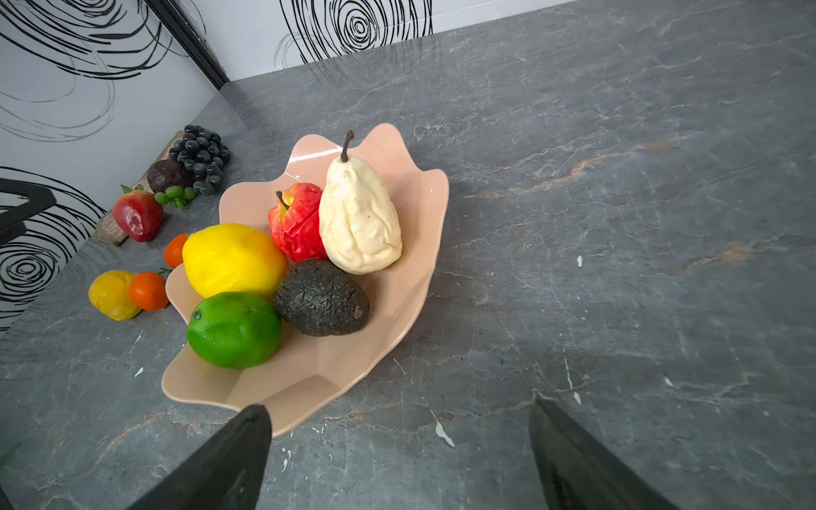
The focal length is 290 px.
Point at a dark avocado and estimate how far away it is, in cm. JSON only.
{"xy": [321, 301], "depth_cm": 20.1}
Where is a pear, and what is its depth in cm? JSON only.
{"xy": [361, 234], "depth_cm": 19.6}
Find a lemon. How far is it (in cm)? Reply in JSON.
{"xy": [109, 296], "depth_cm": 32.6}
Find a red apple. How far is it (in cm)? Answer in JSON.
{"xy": [293, 218], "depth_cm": 23.3}
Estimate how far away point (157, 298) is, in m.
0.330
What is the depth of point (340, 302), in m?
0.201
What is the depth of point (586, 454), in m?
0.068
